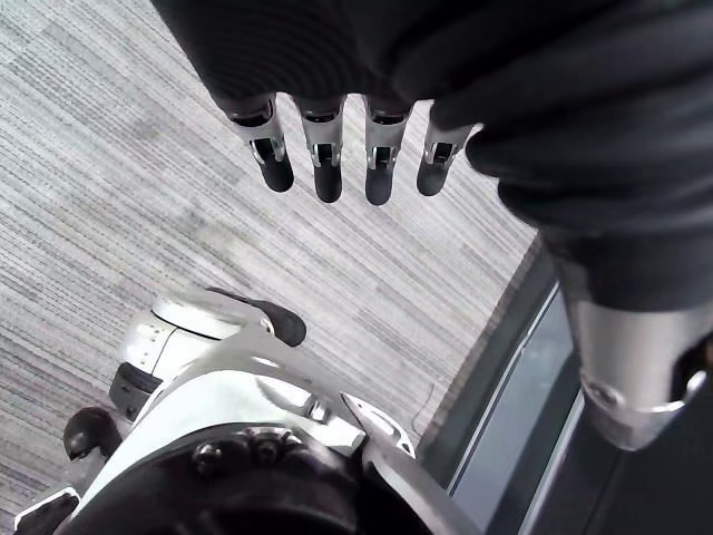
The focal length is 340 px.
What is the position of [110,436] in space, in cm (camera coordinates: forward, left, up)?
(46.8, 35.4, -21.8)

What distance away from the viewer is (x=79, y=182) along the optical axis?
0.489m

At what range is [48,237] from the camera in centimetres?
47.8

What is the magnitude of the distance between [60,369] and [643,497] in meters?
1.000

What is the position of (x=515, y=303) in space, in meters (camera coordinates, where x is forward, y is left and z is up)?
(0.722, -0.318, -0.053)

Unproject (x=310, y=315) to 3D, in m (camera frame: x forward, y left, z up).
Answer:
(0.606, 0.100, -0.067)

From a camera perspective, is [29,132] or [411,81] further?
[29,132]

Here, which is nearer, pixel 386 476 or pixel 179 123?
pixel 386 476

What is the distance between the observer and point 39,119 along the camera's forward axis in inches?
18.52

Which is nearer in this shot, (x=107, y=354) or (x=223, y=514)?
(x=223, y=514)

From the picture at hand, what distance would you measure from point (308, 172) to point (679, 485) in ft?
2.862

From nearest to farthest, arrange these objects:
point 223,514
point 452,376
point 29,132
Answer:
1. point 223,514
2. point 29,132
3. point 452,376

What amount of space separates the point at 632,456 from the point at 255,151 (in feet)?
2.859

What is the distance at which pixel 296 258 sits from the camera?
0.600 metres

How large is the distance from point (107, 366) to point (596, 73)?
63.9 centimetres

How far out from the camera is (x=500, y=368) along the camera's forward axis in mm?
610

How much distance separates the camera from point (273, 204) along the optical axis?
586 mm

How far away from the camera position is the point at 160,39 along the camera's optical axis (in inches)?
20.47

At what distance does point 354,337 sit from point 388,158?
19.86 inches

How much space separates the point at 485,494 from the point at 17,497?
69.4cm

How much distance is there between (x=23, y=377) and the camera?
467mm

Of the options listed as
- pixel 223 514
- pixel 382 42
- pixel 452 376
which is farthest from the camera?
pixel 452 376

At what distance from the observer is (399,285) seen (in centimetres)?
66.7
